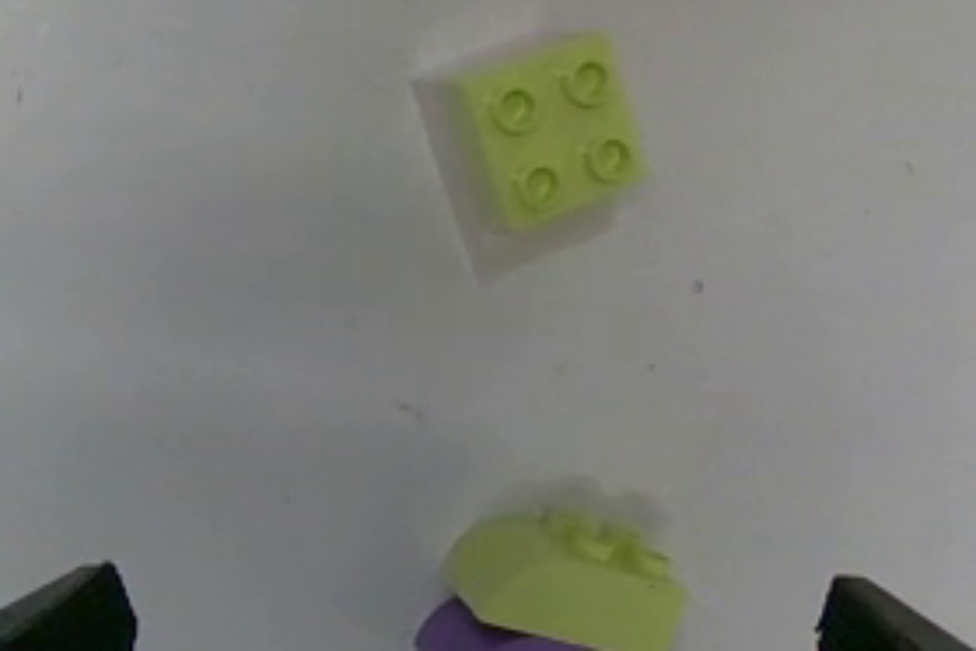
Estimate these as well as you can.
<question>Actual length of the yellow-green lego @ <554, 575>, please. [meters] Roughly is fine.</question>
<answer>About 0.06 m.</answer>
<question>Quick one: depth of the yellow-green lego @ <554, 575>? [meters] Roughly is fine.</question>
<answer>About 0.31 m.</answer>
<question>Is the yellow-green lego @ <554, 575> small enough across to fit a 0.01 m opening? Reply YES or NO.</question>
<answer>NO.</answer>
